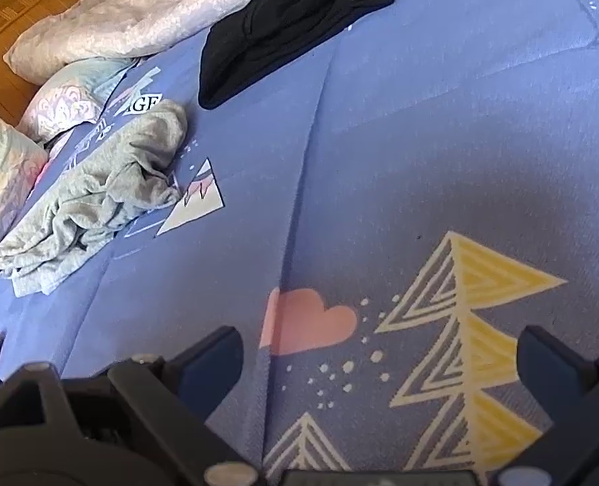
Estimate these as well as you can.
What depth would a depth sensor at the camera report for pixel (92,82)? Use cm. 97.8 centimetres.
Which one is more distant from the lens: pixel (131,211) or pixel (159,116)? Pixel (159,116).
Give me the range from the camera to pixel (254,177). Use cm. 39.3 centimetres.
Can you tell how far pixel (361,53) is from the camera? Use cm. 44.2 centimetres.
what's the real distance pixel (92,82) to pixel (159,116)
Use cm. 56.0 centimetres.
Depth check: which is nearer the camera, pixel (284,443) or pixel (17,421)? Pixel (17,421).
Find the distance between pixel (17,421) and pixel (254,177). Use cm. 32.9 centimetres.
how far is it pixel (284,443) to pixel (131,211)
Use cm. 32.7 centimetres.
